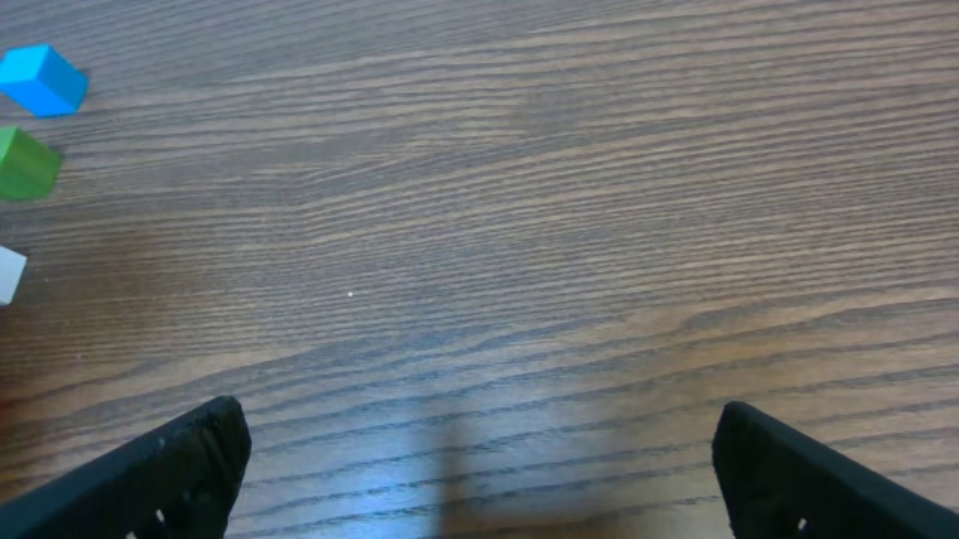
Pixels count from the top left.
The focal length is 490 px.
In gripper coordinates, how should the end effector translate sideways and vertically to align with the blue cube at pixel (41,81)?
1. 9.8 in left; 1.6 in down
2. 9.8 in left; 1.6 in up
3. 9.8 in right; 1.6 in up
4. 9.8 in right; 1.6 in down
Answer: 2
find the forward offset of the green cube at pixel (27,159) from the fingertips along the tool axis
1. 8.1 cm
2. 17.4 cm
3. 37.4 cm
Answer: 2
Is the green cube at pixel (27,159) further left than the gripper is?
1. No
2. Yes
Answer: 2
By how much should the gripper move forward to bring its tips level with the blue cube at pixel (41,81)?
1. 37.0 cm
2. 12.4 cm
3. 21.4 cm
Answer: 3
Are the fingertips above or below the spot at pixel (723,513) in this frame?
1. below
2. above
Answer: 2
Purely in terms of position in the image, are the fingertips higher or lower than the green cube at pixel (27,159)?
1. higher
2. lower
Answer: 2
